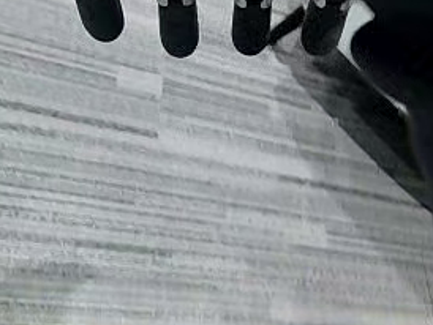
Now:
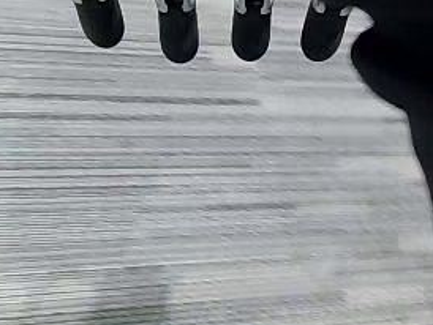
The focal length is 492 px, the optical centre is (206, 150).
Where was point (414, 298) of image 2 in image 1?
out of view
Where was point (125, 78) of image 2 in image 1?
[12, 80]
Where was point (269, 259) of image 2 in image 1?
[130, 309]
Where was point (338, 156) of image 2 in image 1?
[227, 207]
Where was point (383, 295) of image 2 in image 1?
out of view
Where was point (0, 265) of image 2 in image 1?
out of view
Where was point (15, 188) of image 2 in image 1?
out of view
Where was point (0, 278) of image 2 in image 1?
out of view
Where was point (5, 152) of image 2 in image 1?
out of view
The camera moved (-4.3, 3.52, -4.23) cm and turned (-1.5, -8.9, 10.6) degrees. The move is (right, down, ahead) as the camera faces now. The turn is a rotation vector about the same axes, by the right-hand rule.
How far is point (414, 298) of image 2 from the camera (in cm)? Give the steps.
In image 1: out of view, so can't triangulate
Depth ~ 61.7 cm
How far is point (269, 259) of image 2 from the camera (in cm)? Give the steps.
In image 1: (130, 309)
Lens distortion: small
Without the rotation = (130, 309) rotated by (1.5, 8.9, -10.6) degrees = (236, 298)
Parallax in y = 298 - 259 = 39 px
Pixels from centre = 298 - 150 = 148 px
Depth = (focal length * move down - pixels from centre * move ahead) / parallax = (492 * 3.52 - 148 * (-4.23)) / 39 = (1731.84 - (-626.04)) / 39 = 2357.88 / 39 = 60.5 cm
